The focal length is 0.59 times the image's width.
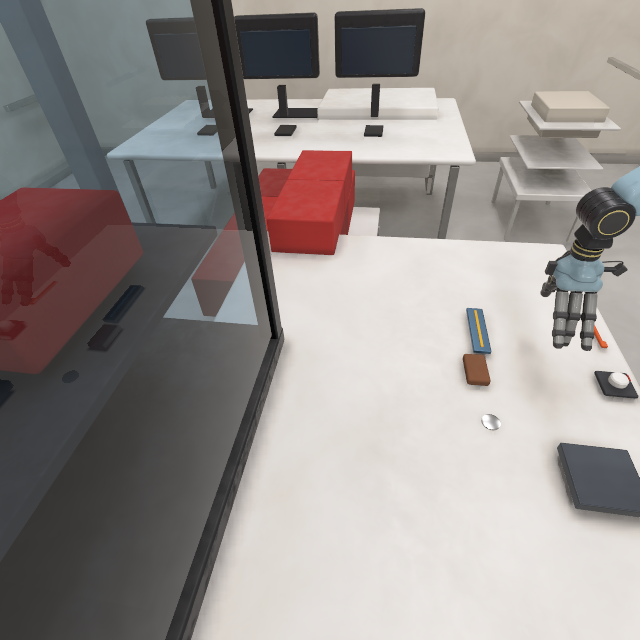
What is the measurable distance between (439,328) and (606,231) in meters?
0.524

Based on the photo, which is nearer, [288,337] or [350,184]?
[288,337]

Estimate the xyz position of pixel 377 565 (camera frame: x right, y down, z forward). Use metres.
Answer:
(0.112, 0.477, 0.760)

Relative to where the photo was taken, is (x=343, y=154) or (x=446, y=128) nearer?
(x=343, y=154)

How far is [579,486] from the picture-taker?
816 mm

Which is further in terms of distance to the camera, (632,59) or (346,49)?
(632,59)

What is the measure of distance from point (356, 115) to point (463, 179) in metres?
1.526

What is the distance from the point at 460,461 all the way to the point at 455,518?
0.433ft

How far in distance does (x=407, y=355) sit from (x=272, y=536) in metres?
0.602

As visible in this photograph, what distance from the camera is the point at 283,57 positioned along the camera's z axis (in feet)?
7.726

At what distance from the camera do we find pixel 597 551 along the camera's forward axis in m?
0.761

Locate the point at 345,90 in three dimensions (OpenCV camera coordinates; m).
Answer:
(0.204, -1.832, 3.123)

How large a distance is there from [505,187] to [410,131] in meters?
1.554

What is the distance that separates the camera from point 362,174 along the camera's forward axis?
308.1 centimetres

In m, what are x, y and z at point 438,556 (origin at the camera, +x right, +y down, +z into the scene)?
(0.232, 0.463, 0.766)

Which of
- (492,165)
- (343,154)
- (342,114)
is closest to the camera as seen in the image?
(343,154)

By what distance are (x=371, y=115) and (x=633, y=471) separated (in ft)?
7.758

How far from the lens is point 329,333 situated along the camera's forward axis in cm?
123.3

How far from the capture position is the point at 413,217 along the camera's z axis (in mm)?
3311

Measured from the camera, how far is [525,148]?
281.5 cm

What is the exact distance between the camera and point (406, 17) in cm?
214.1

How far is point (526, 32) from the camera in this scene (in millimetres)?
3392

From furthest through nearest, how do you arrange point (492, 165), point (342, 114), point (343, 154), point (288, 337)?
point (492, 165) > point (342, 114) > point (343, 154) > point (288, 337)
